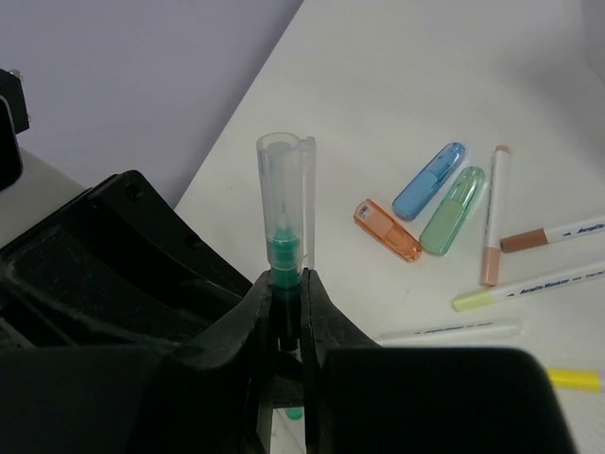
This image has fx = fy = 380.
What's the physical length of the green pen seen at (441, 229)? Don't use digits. nine centimetres
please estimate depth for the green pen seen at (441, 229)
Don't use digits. thirty-three centimetres
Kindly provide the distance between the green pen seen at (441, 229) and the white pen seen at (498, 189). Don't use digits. six centimetres
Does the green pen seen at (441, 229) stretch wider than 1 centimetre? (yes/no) yes
